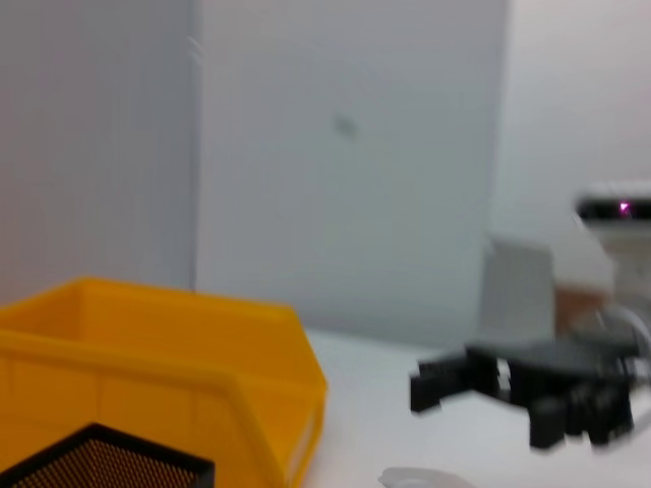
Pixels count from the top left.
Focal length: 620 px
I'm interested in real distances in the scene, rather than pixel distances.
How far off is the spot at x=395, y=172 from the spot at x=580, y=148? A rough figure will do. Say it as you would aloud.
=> One hundred fifty-three centimetres
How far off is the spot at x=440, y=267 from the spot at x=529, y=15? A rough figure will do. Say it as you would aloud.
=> One hundred fifty-one centimetres
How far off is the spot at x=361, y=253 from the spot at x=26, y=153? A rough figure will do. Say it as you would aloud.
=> Forty-six centimetres
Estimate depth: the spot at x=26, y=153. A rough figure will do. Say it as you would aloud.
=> Fifty-two centimetres
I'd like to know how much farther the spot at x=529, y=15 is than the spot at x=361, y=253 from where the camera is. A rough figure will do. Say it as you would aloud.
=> One hundred eighteen centimetres
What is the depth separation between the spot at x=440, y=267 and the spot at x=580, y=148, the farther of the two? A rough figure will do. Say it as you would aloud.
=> One hundred twenty-six centimetres
